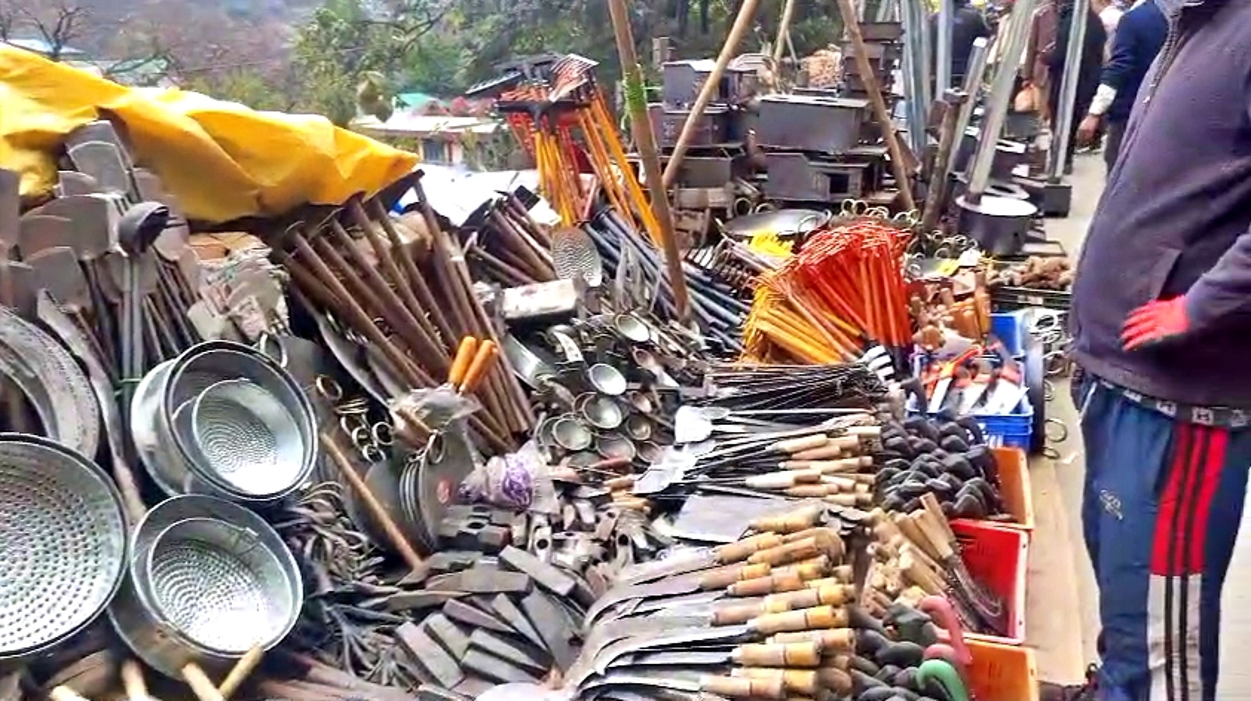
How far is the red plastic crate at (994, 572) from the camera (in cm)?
321.3
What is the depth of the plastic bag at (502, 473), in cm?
373.4
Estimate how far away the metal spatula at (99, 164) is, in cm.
341.0
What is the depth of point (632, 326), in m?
4.89
